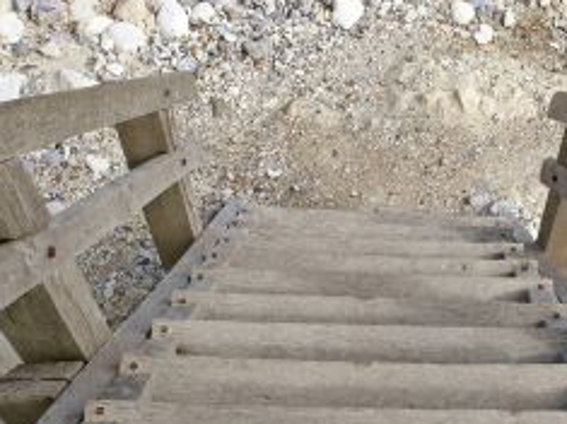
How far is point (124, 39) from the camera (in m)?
7.25
